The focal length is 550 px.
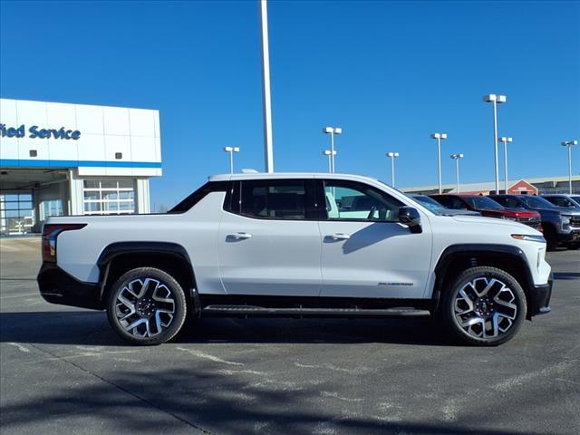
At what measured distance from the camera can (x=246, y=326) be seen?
23.7 feet

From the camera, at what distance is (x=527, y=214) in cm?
1561

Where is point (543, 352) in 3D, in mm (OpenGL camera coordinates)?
(2565, -1363, -5598)

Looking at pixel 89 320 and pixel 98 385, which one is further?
pixel 89 320

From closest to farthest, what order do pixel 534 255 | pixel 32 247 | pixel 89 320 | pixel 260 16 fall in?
pixel 534 255
pixel 89 320
pixel 260 16
pixel 32 247

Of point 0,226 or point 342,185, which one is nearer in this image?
point 342,185

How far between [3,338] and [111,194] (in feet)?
80.6

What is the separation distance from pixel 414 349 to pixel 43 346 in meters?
4.23

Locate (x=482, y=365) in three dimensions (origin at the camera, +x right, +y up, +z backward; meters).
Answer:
(1.81, -1.39, -5.19)

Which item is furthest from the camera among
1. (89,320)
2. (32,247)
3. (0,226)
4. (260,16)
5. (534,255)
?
(0,226)

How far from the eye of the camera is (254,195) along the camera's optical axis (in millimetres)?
6176

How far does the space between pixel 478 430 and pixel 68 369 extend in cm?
388

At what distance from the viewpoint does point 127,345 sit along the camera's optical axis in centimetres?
629

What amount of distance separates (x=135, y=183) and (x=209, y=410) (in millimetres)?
27780

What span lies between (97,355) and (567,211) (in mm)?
14601

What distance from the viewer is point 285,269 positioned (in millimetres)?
5879

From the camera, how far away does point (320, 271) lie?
5840 mm

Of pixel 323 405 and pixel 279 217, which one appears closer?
pixel 323 405

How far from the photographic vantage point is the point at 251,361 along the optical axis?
5.59 metres

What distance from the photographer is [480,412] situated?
4098 mm

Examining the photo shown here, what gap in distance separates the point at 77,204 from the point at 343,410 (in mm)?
27460

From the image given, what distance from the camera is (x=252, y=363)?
18.0ft

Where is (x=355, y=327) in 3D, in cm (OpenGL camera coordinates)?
(83, -140, -702)
